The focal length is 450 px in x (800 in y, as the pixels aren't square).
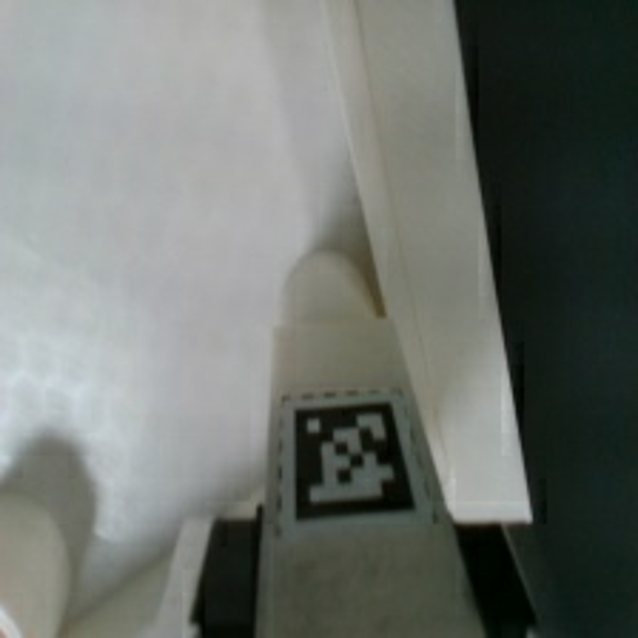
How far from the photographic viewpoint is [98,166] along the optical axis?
13.0 centimetres

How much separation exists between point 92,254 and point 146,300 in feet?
0.06

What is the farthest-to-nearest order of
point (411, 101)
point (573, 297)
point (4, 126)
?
point (573, 297) → point (4, 126) → point (411, 101)

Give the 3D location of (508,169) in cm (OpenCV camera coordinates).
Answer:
(5.7, -2.5, 14.0)

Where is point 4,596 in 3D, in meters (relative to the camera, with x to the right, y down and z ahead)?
(-0.091, 0.045, 0.127)

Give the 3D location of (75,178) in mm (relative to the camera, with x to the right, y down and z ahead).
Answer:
(-72, -22, 131)

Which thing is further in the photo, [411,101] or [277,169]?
[277,169]

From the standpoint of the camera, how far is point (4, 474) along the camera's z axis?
0.15 m

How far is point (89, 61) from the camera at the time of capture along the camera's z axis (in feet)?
0.41

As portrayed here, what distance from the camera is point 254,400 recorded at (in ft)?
0.49

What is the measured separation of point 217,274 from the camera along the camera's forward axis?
0.456ft

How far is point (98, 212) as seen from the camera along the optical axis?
13.3 centimetres

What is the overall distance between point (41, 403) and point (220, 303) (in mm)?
60

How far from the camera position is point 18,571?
0.13m

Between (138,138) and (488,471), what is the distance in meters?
0.11

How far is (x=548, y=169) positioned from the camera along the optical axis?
141 mm

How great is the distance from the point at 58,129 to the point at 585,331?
0.17 metres

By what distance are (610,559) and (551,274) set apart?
2.98 inches

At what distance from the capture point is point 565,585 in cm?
17.5

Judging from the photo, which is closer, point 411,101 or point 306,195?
point 411,101

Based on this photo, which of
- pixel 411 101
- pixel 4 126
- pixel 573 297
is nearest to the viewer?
pixel 411 101

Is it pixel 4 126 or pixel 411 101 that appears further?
pixel 4 126

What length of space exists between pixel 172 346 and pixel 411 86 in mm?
86
